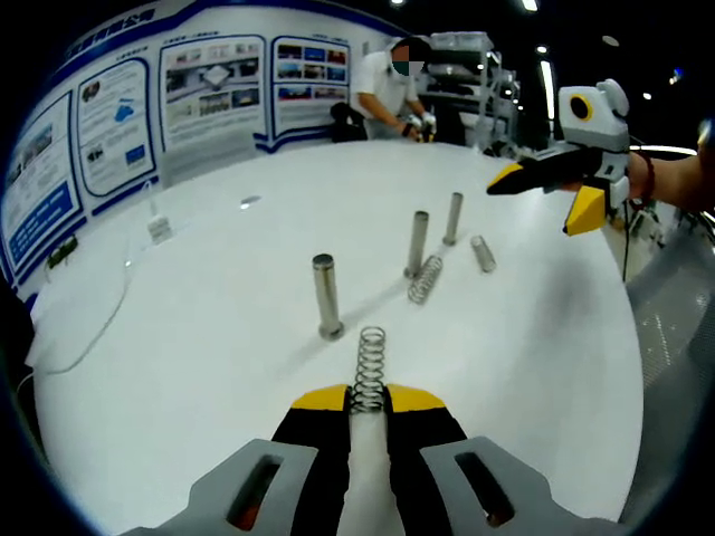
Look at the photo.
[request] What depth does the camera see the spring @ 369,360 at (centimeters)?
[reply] 13.9 centimeters from the camera.
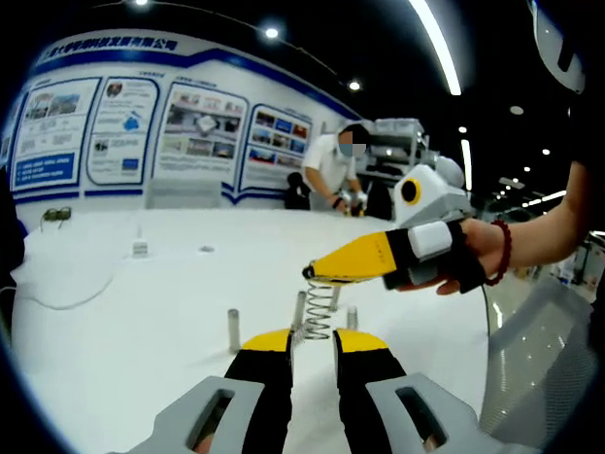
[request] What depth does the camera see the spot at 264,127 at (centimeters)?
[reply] 230.7 centimeters from the camera.
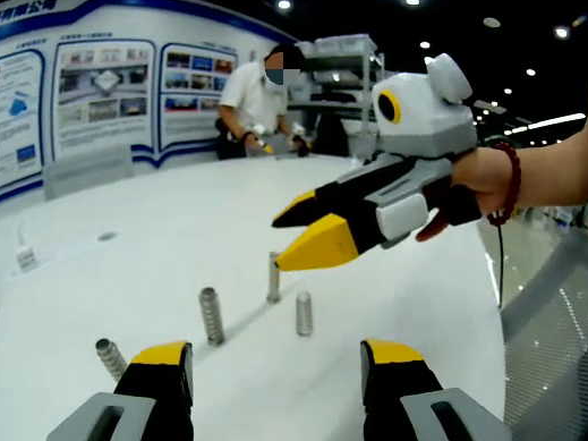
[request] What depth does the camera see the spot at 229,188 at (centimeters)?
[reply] 68.5 centimeters from the camera.
